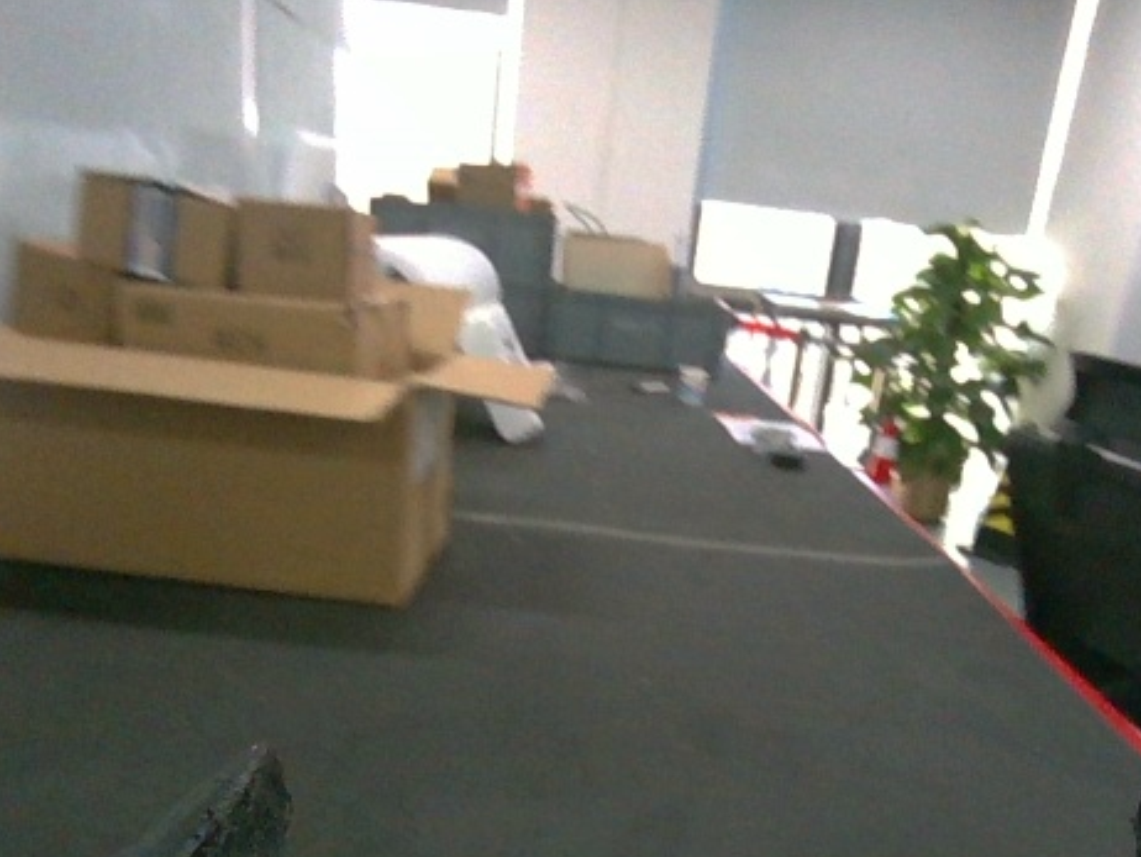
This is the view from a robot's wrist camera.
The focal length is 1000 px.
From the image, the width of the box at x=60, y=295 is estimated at 11 cm.
